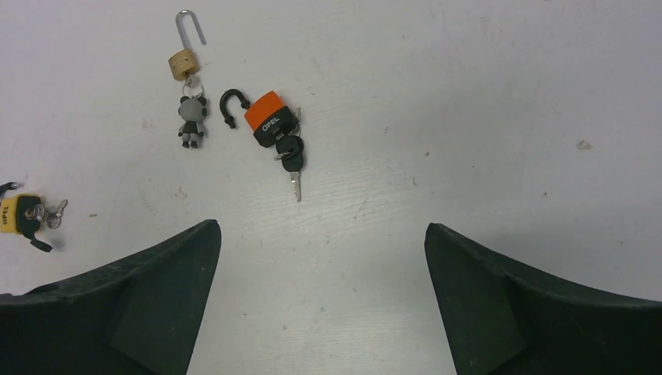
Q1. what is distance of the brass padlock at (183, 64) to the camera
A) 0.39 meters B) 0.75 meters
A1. A

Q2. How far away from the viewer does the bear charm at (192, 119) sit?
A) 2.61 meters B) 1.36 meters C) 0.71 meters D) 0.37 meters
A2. D

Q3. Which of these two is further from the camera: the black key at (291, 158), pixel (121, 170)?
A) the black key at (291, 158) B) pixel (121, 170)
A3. B

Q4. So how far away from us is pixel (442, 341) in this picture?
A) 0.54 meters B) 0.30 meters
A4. B

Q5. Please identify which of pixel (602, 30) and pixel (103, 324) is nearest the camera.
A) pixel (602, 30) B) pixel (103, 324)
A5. B

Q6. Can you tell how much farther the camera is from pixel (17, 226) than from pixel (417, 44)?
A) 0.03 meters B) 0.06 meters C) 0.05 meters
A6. B

